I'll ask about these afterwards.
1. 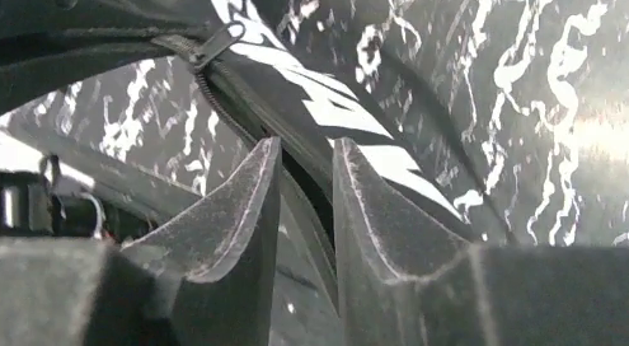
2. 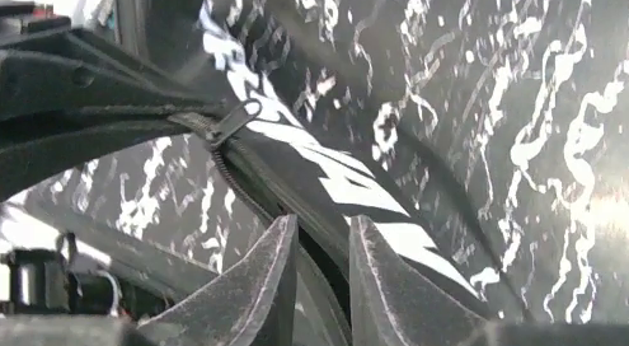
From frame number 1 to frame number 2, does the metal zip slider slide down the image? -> yes
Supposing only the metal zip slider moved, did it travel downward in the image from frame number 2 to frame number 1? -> no
